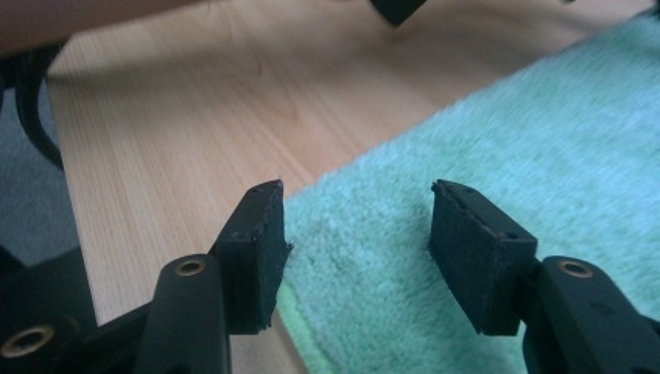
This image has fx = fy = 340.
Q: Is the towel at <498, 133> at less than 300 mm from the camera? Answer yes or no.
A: yes
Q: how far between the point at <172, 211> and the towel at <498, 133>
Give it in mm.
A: 135 mm
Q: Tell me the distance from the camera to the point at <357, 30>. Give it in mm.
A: 190 mm
